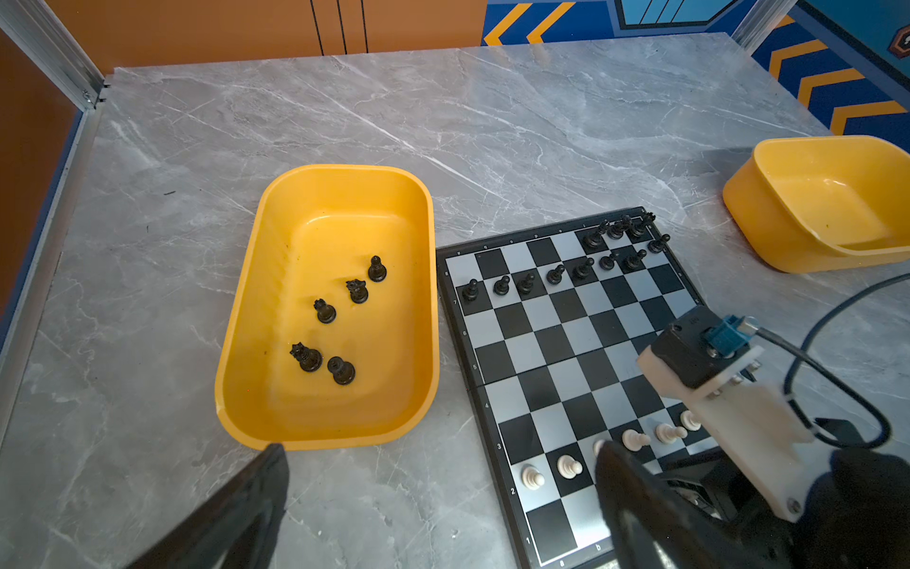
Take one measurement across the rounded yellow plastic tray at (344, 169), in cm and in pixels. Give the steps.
Real size: about 24.7 cm
Edge pixels: (327, 164), (327, 449)
Size in the image = 449 - 164 = 285 px
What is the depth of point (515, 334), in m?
0.318
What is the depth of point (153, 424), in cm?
27.3
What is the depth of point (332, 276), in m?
0.342
